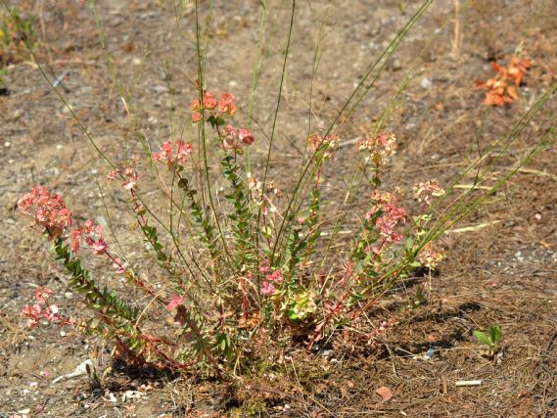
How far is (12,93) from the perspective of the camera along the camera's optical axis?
425 centimetres

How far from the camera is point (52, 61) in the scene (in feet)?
14.7

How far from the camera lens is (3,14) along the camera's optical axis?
15.5 ft

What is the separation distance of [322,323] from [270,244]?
1.13 ft

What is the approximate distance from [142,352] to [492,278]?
1.47 metres

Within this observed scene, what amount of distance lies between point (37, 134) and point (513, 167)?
2520mm

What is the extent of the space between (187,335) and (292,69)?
252 cm

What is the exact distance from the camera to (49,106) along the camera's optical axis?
13.7ft

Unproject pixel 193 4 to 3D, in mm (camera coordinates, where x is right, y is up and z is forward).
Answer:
(-589, 1415, 4978)

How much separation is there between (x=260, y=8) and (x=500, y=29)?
1.61 m

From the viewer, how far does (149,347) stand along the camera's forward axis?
8.06 feet

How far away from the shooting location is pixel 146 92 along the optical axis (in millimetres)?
4281

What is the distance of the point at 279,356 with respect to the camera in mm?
2561

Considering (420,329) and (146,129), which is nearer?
(420,329)

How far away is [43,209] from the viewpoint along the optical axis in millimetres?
2221

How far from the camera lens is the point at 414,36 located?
4688 millimetres

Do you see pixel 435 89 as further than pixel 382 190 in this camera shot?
Yes

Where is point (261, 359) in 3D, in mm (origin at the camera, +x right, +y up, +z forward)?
(-59, -533, 2547)

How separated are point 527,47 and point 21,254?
10.3ft

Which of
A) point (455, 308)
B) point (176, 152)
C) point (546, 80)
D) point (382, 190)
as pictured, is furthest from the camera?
point (546, 80)

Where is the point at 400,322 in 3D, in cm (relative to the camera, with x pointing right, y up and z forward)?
(48, -44, 281)

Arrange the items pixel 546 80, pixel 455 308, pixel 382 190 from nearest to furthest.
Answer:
pixel 455 308 → pixel 382 190 → pixel 546 80
